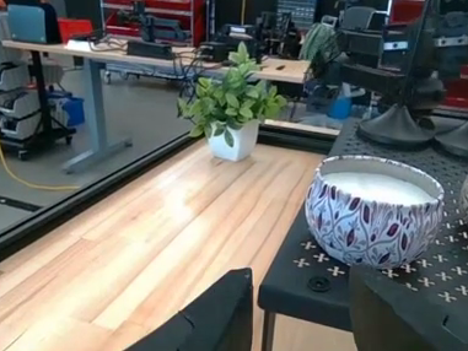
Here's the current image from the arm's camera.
With respect to the gripper tips, the lateral displacement of the candle tins seen at [375, 217] is 3.4 centimeters right.
Measured along the approach axis, the fingertips are short of the candle tins seen at [375, 217] by 5.7 centimeters.
